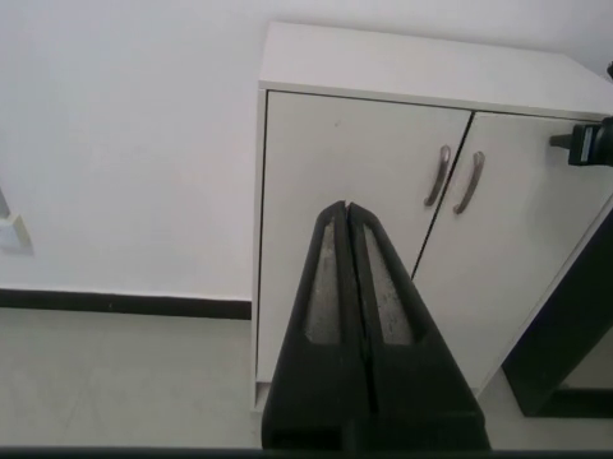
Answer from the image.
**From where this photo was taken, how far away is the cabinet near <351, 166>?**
about 50.6 centimeters

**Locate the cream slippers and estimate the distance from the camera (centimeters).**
not in this picture

